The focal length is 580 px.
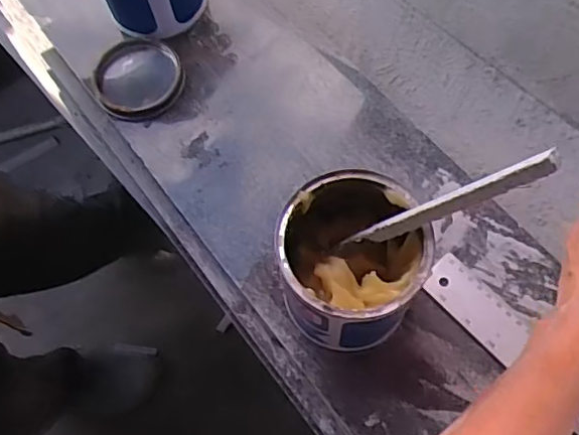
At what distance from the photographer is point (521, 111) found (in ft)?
1.98

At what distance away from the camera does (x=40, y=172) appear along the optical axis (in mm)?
1354

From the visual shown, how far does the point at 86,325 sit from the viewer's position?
1.35m

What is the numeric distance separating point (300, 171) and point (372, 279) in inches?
6.37

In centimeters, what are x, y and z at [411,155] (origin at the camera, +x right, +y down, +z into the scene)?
(11.1, -5.6, 52.5)

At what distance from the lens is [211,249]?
0.50 meters

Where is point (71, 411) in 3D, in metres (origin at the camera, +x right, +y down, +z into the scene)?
(-0.402, 0.359, 1.062)

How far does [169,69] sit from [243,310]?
9.96 inches

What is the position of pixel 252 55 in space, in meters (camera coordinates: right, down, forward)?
(-0.039, -0.167, 0.594)

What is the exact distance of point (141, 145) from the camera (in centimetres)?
54.7

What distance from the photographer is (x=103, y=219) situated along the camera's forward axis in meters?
1.26

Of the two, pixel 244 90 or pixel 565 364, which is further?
pixel 244 90

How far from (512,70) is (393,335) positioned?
322 mm

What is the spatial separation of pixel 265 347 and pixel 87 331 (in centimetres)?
98.9

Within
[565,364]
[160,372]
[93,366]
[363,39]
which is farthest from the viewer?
[160,372]

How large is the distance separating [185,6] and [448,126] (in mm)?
297

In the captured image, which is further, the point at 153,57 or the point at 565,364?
the point at 153,57

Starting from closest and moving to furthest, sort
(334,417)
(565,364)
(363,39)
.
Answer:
1. (565,364)
2. (334,417)
3. (363,39)

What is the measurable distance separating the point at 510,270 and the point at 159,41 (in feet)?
1.29

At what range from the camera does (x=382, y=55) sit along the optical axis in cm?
64.1

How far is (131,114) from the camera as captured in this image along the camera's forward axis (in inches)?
21.76

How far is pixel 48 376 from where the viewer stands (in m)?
0.98

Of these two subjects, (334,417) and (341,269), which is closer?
(341,269)
